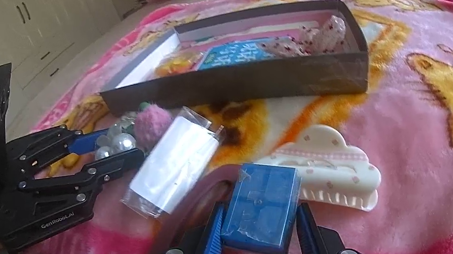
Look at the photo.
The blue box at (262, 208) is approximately 0.031 metres in width.
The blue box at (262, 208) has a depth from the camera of 0.106 metres.
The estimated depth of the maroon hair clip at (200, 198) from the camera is 0.148 metres.
